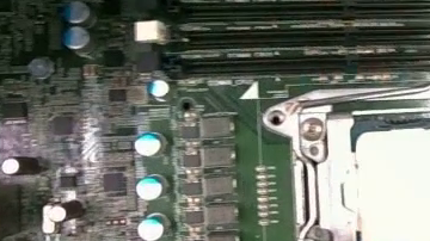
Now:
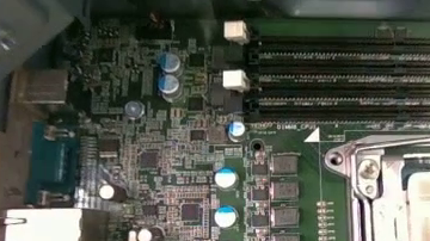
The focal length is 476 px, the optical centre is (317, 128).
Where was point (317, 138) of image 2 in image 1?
[255, 95]
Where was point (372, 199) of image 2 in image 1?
[316, 163]
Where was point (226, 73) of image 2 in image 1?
[139, 24]
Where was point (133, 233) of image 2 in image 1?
[47, 208]
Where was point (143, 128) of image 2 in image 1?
[54, 89]
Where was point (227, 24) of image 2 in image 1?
out of view
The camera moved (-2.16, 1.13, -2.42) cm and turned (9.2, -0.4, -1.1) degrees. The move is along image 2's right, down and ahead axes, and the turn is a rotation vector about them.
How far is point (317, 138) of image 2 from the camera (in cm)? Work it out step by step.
Same point in image 1: (255, 95)
Lens distortion: small
Without the rotation = (255, 95) rotated by (-9.2, 0.4, 1.1) degrees = (258, 170)
Shift in x = 258 - 317 = -59 px
Pixels from centre = 258 - 317 = -59 px
Depth = (focal length · move right - pixels from centre · move ahead) / shift = (476 · (-2.16) - (-59) · (-2.42)) / (-59) = (-1028.16 - 142.78) / (-59) = -1170.94 / (-59) = 19.8 cm
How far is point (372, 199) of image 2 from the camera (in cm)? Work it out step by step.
Same point in image 1: (316, 163)
Lens distortion: small
Without the rotation = (316, 163) rotated by (-9.2, 0.4, 1.1) degrees = (318, 241)
Shift in x = 318 - 372 = -54 px
Pixels from centre = 318 - 317 = 1 px
Depth = (focal length · move right - pixels from centre · move ahead) / shift = (476 · (-2.16) - 1 · (-2.42)) / (-54) = (-1028.16 - (-2.42)) / (-54) = -1025.74 / (-54) = 19.0 cm
